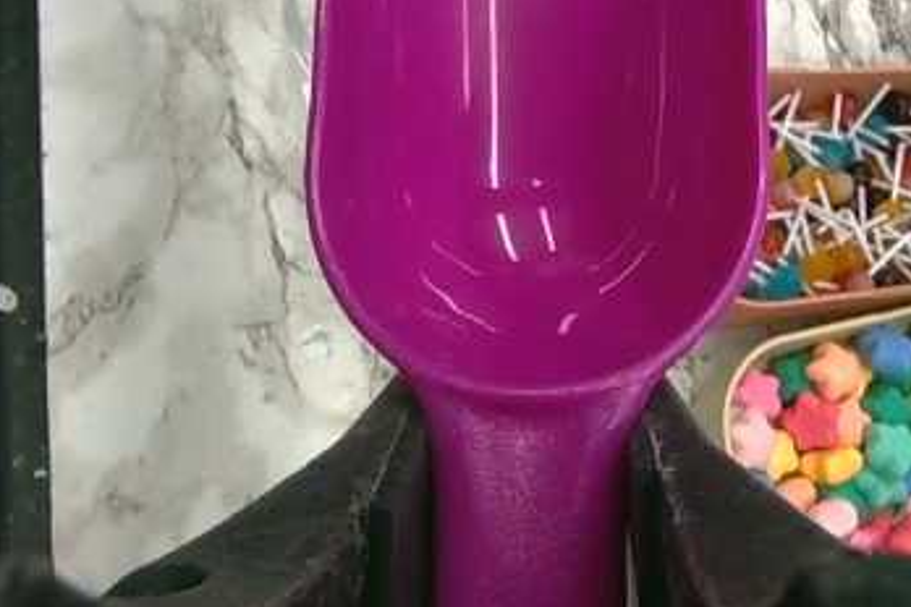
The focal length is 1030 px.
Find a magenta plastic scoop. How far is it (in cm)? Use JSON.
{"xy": [527, 85], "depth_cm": 15.3}
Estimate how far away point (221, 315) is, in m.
0.366
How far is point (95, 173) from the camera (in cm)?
36.9
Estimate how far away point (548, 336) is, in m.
0.130
